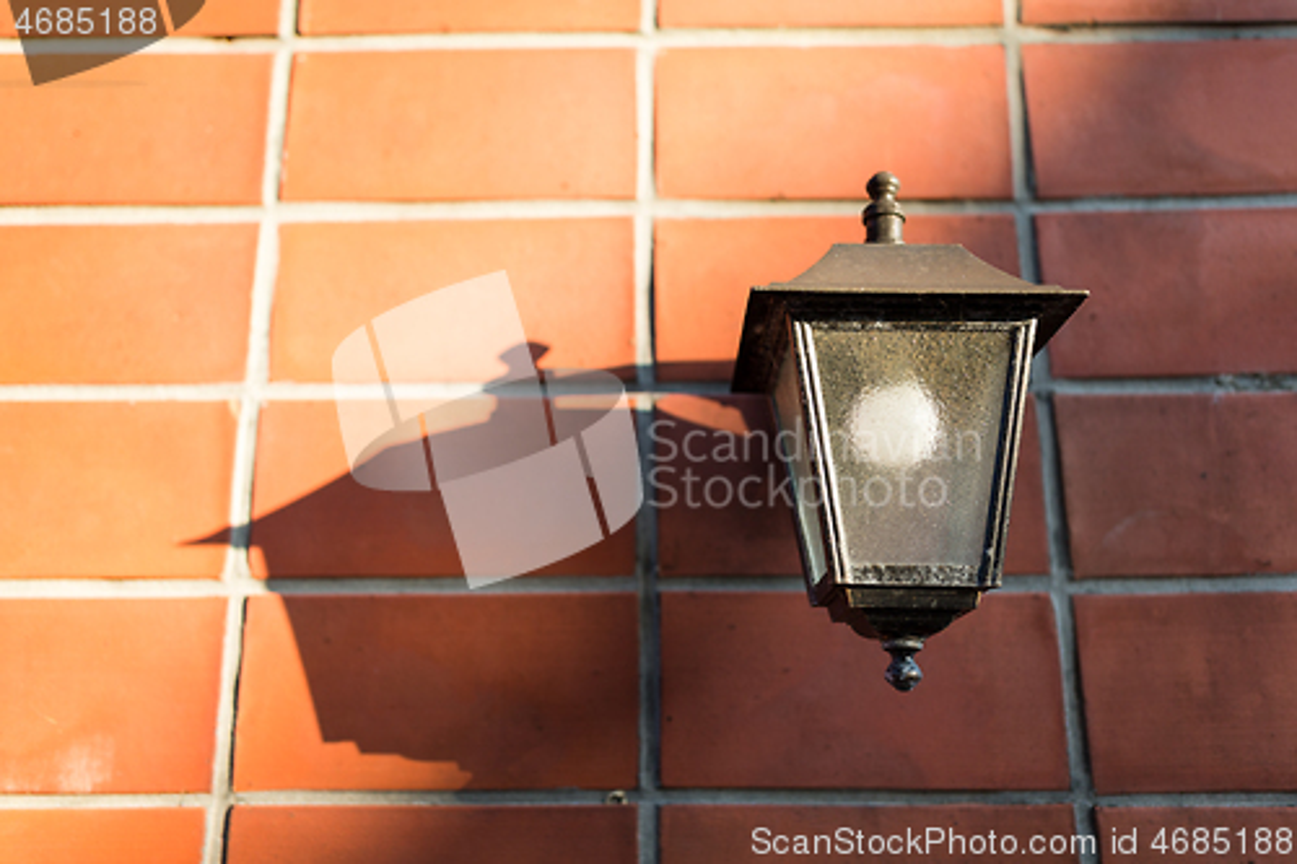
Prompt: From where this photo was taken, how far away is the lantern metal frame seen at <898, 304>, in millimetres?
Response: 659 millimetres

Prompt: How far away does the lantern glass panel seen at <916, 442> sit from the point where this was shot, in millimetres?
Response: 649 millimetres

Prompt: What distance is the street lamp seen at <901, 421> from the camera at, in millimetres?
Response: 652 millimetres

